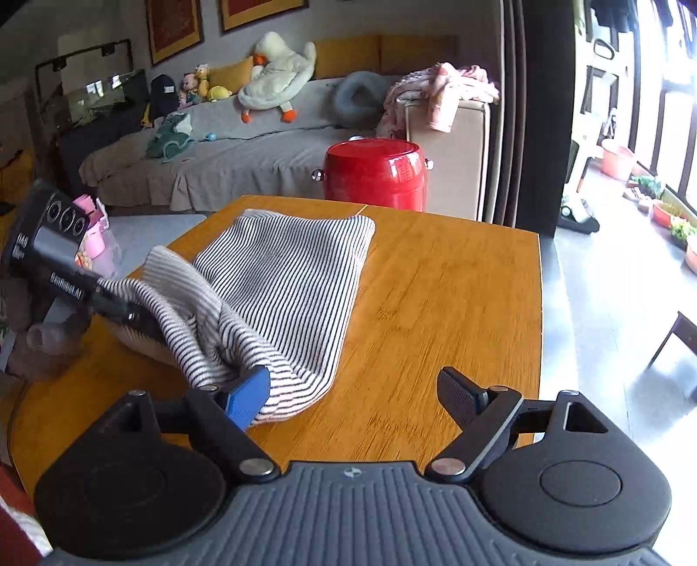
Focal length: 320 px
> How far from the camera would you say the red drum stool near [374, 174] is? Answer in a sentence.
The camera is separated from the red drum stool near [374, 174] by 26.6 inches.
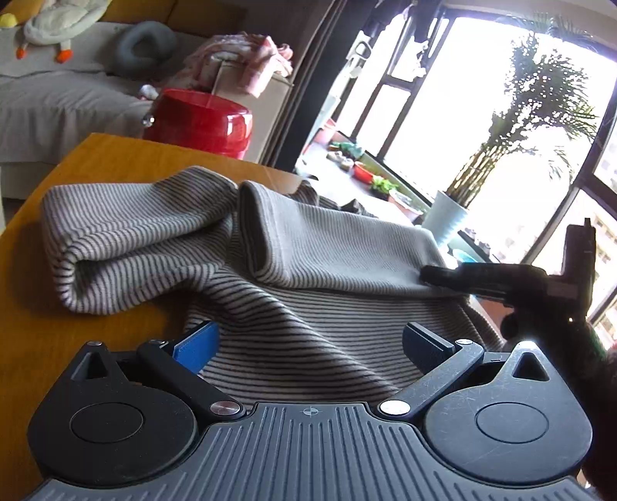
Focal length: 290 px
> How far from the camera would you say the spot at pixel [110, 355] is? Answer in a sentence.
The camera is separated from the spot at pixel [110, 355] by 2.9 inches.
